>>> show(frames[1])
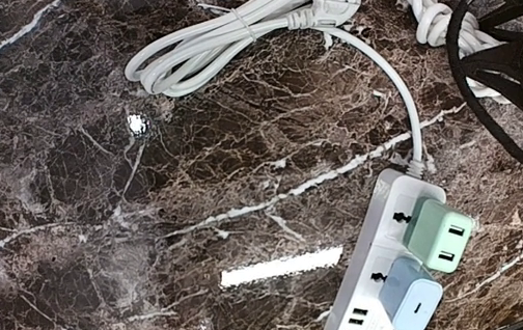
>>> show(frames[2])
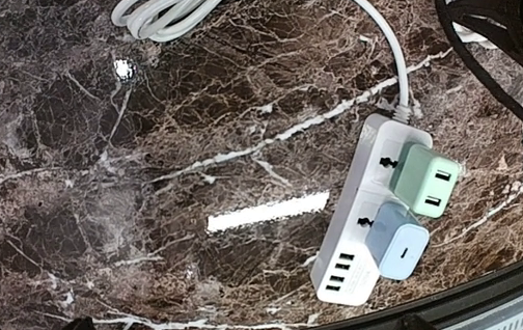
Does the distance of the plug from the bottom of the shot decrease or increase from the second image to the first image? Decrease.
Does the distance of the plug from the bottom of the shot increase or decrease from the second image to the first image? Decrease.
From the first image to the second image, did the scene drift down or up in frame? Up.
